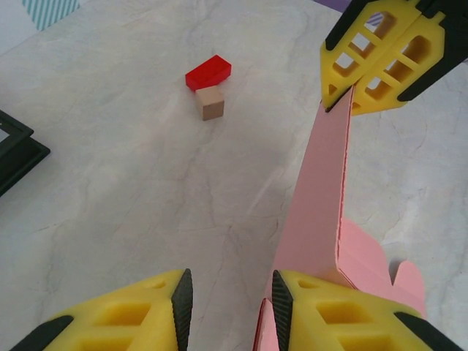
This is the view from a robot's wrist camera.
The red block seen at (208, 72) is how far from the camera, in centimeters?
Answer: 40.4
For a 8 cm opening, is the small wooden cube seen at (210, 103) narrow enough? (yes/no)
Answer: yes
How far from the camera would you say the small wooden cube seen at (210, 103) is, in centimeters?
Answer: 37.0
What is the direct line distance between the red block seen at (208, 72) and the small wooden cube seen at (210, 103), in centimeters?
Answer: 6.3
